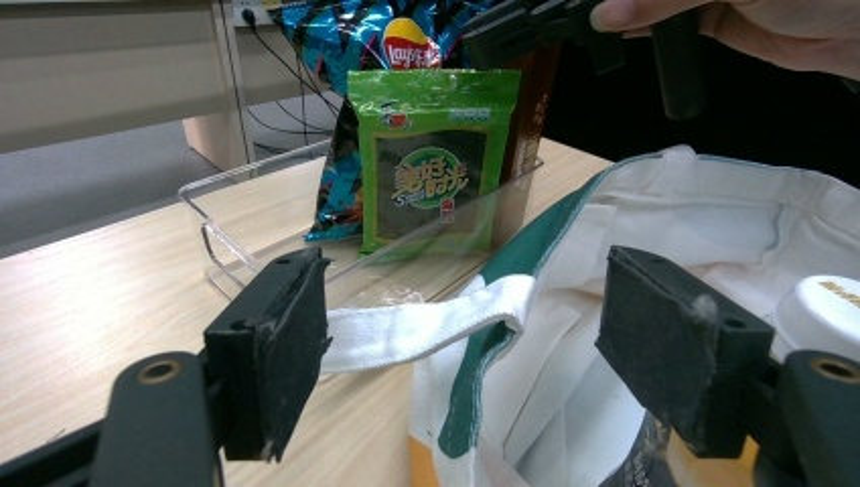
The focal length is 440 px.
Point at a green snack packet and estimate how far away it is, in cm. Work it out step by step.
Pixel: (435, 112)
Endpoints: (364, 161), (502, 161)
Size in pixels = 502 − 364 = 138 px
Physical size ≈ 10.2 cm
Depth = focal length × physical size / size in pixels = 440 × 10.2 / 138 = 32.5 cm
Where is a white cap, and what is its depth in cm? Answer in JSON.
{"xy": [816, 315], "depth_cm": 10.7}
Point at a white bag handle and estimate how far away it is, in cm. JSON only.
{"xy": [386, 335], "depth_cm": 16.7}
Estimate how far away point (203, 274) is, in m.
0.353
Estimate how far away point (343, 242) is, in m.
0.401
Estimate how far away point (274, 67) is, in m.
1.559
